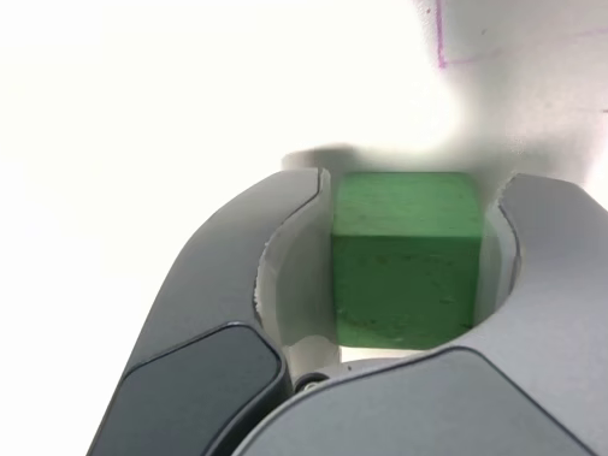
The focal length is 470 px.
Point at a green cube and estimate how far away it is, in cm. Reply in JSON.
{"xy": [406, 260], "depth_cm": 11.2}
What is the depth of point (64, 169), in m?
0.164
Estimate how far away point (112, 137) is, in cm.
15.5
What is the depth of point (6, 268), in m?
0.195
